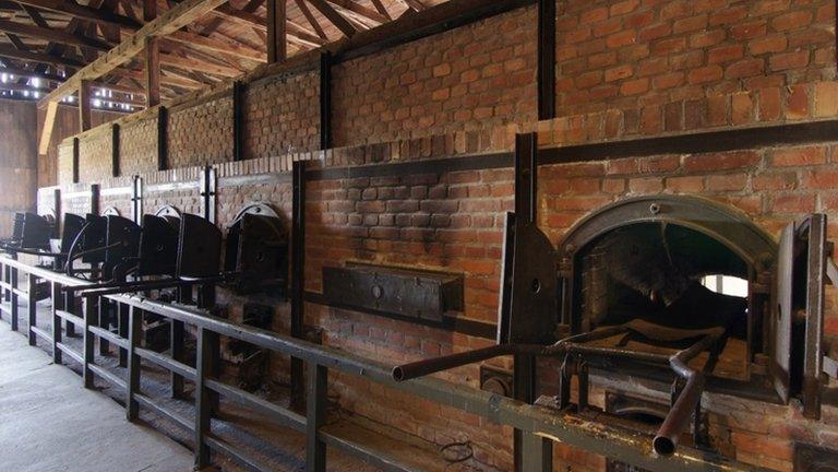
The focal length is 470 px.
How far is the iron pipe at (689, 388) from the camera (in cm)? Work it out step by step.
Edges: (704, 337), (670, 455)
Physical size: about 24.2 cm
Size in pixels = sqrt((704 - 670)^2 + (455 - 337)^2) = 123 px
Depth = focal length * physical size / size in pixels = 470 * 24.2 / 123 = 92.5 cm
